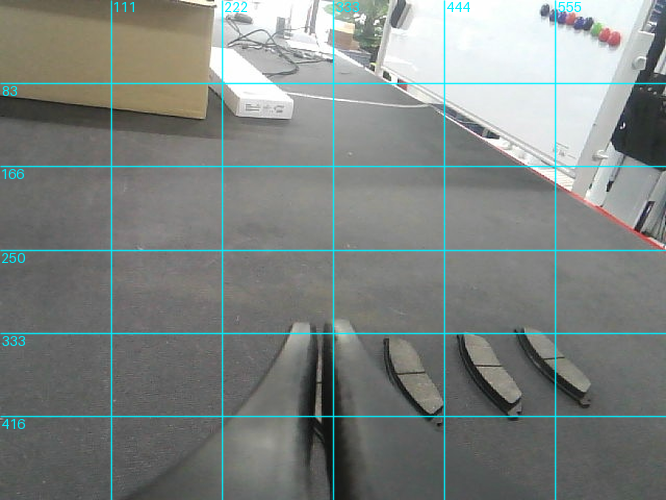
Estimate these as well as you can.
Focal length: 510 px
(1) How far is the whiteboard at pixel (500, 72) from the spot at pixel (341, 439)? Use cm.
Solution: 150.2
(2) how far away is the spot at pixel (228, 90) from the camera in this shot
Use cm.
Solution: 123.0
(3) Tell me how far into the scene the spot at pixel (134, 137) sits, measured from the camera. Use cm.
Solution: 95.0
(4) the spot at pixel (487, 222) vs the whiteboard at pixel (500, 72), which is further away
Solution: whiteboard at pixel (500, 72)
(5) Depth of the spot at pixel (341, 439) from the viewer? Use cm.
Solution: 8.8
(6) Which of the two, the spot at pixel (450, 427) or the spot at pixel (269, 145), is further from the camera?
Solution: spot at pixel (269, 145)
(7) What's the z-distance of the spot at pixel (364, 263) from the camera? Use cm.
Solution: 68.8
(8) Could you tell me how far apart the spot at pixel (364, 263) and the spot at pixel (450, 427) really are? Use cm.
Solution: 26.7
